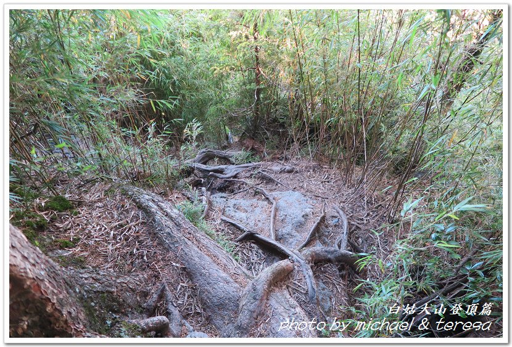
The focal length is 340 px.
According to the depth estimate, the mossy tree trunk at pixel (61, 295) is 1.50 meters from the camera.
